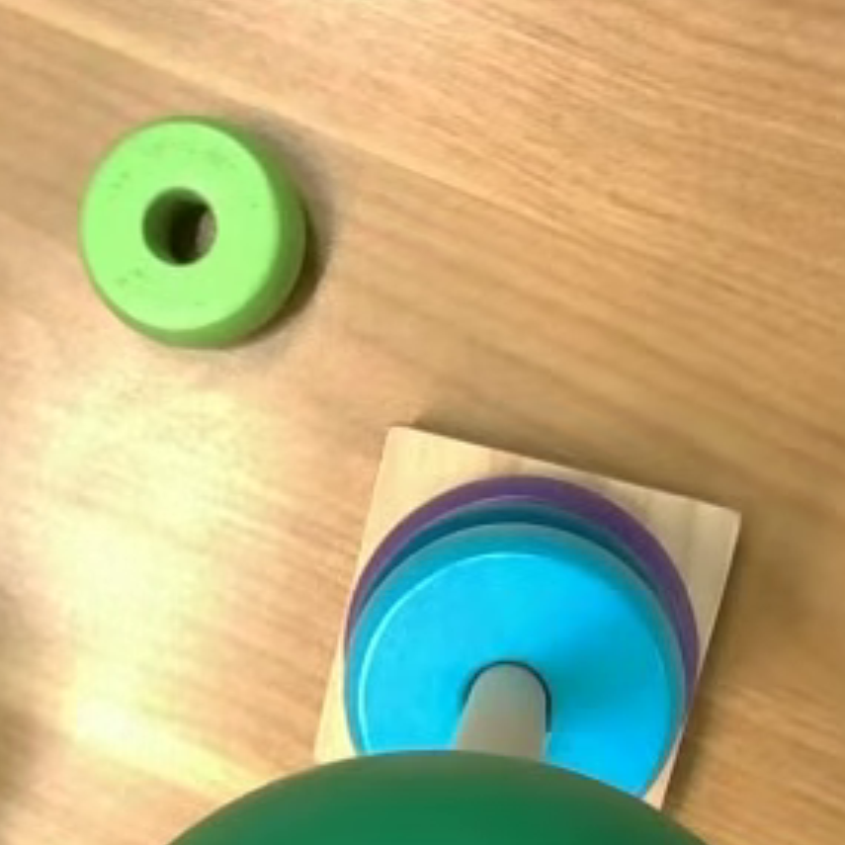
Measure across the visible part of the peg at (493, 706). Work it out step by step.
Physical span ≈ 1.4 cm
Edges: (464, 703), (546, 714)
Apparent span = √((546 - 464)² + (714 - 703)²) = 83 px
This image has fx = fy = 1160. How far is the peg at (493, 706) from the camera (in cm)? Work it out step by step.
Depth = focal length × physical span / apparent span = 1160 × 1.4 / 83 = 19.6 cm
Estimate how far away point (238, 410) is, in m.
0.288
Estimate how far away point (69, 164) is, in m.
0.285
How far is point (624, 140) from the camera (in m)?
0.270
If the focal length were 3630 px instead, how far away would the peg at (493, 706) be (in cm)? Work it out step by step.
Depth = focal length × physical span / apparent span = 3630 × 1.4 / 83 = 61.2 cm
